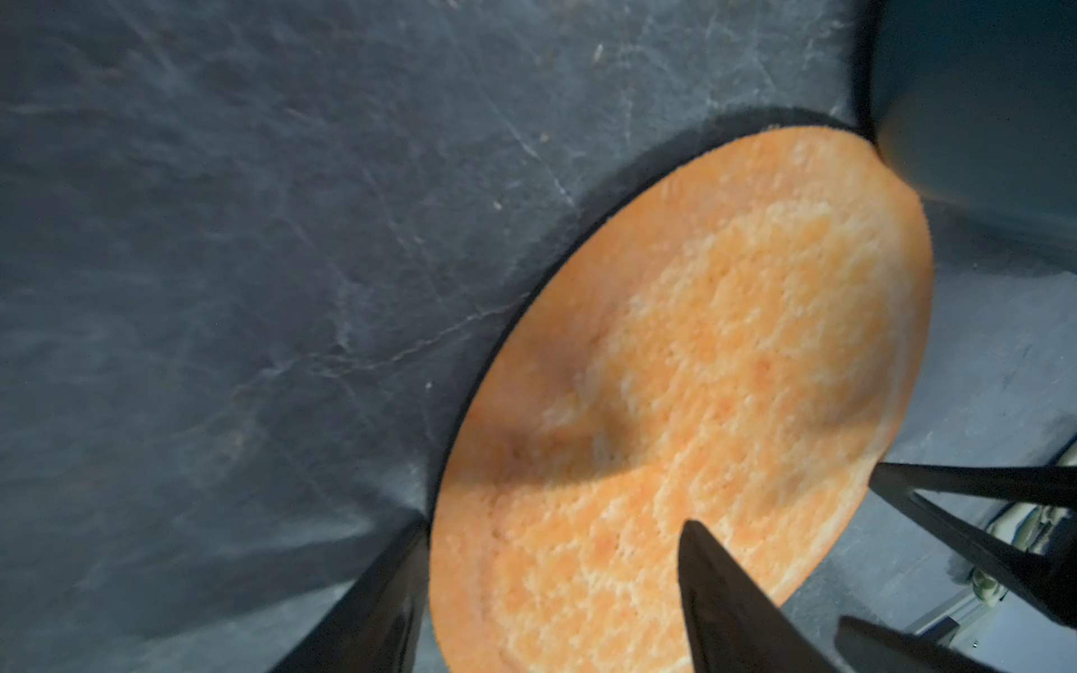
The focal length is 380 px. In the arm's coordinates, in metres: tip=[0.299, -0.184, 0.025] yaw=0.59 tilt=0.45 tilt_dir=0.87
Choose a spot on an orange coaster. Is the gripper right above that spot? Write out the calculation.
Orange coaster: pixel (701, 377)
Spot straight below the gripper: (535, 534)
Gap right in the image ~ 0.050 m
Gap up in the image ~ 0.033 m
Image right, in the arm's axes = (cos(yaw), sin(yaw)) = (cos(0.59), sin(0.59)) = (0.831, 0.556)
Image up, in the arm's axes = (-sin(yaw), cos(yaw)) = (-0.556, 0.831)
Move = gap right * image right + gap up * image up = 0.050 * (0.831, 0.556) + 0.033 * (-0.556, 0.831) = (0.023, 0.055) m
New position = tip + move = (0.299, -0.184) + (0.023, 0.055) = (0.322, -0.129) m
Distance to move = sqrt(0.023**2 + 0.055**2) = 0.060 m
Lined up (within 0.02 m)? 0.060 >= 0.02, so no
